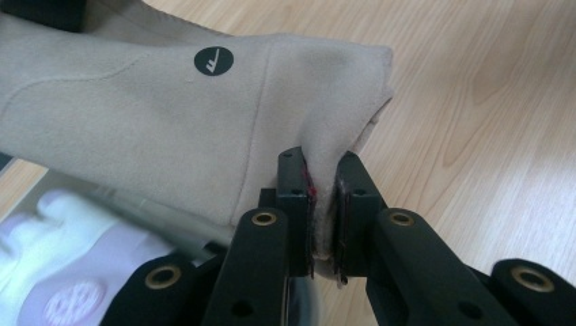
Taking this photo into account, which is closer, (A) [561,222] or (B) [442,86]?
(A) [561,222]

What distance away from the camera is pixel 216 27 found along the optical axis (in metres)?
0.36

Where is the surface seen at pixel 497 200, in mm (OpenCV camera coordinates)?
(142, 25, 196)

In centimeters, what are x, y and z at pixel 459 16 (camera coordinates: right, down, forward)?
(15.9, -13.4, 26.8)

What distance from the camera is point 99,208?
0.21 metres

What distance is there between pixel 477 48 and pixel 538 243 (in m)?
0.16

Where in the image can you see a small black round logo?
(213, 60)

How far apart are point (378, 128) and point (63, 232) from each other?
24.4 cm

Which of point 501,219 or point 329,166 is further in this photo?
point 501,219

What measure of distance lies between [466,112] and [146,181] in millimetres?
231

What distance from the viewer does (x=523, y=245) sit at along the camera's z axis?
0.18 m

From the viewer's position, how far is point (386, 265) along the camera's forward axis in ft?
0.21

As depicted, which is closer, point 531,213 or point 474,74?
point 531,213

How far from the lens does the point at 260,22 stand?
0.34 meters

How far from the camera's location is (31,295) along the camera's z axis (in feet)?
0.57

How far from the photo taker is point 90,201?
0.21m

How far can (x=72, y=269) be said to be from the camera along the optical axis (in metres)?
0.18

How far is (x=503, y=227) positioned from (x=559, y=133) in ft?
0.27
